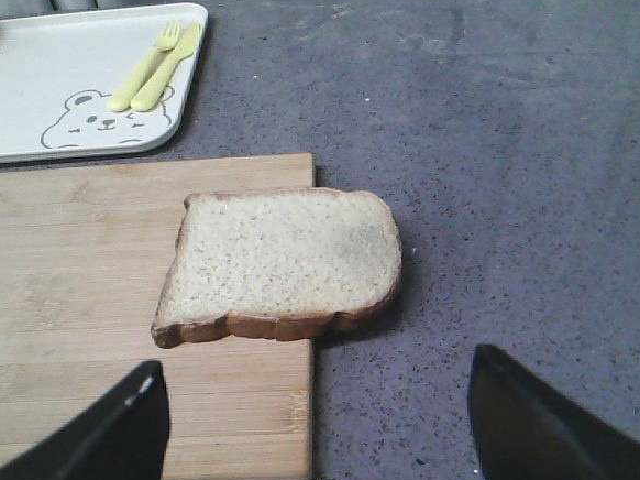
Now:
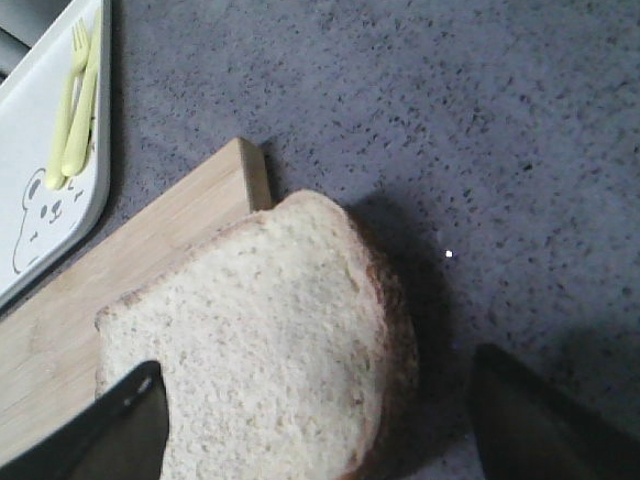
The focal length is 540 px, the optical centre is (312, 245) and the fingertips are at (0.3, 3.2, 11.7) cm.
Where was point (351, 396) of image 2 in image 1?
[373, 281]
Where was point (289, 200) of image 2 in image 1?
[358, 193]
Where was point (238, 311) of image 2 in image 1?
[310, 228]
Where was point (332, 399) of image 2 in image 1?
[362, 279]
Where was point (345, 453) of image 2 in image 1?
[364, 300]
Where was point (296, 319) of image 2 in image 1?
[348, 243]
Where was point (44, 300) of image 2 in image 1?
[96, 173]
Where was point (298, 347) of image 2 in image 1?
[347, 254]
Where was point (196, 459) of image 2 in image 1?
[262, 283]
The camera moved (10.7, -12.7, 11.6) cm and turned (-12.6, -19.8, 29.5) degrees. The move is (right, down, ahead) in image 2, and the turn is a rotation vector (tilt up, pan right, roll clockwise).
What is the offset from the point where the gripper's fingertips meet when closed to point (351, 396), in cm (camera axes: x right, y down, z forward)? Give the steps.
In image 1: (373, 281)
Lens distortion: small
Corrected for the turn = (373, 281) rotated by (12.6, 19.8, -29.5) degrees = (552, 72)
Disparity in y = 72 - 396 = -324 px
Pixels from centre = 72 - 245 = -173 px
Depth = (focal length * move down - pixels from centre * move ahead) / disparity = (540 * (-12.7) - (-173) * 11.6) / (-324) = (-6858 - (-2006.8)) / (-324) = -4851.2 / (-324) = 15.0 cm
Right of the camera = (x - centre x) * depth / focal length = (351 - 312) * 15.0 / 540 = 1.1 cm
Down from the camera = (y - centre y) * depth / focal length = (396 - 245) * 15.0 / 540 = 4.2 cm
From the fingertips = (right, down, depth) - fingertips = (1.1, 4.2, 15.0) - (0.3, 3.2, 11.7) = (0.8, 1.0, 3.3) cm
Between the fingers? no
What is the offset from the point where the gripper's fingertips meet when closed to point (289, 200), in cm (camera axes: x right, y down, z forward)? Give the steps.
In image 1: (358, 193)
Lens distortion: small
Corrected for the turn = (358, 193) rotated by (12.6, 19.8, -29.5) degrees = (489, -8)
Disparity in y = -8 - 200 = -208 px
Pixels from centre = -8 - 245 = -253 px
Depth = (focal length * move down - pixels from centre * move ahead) / disparity = (540 * (-12.7) - (-253) * 11.6) / (-208) = (-6858 - (-2934.8)) / (-208) = -3923.2 / (-208) = 18.9 cm
Right of the camera = (x - centre x) * depth / focal length = (289 - 312) * 18.9 / 540 = -0.8 cm
Down from the camera = (y - centre y) * depth / focal length = (200 - 245) * 18.9 / 540 = -1.6 cm
From the fingertips = (right, down, depth) - fingertips = (-0.8, -1.6, 18.9) - (0.3, 3.2, 11.7) = (-1.1, -4.8, 7.2) cm
Between the fingers? no
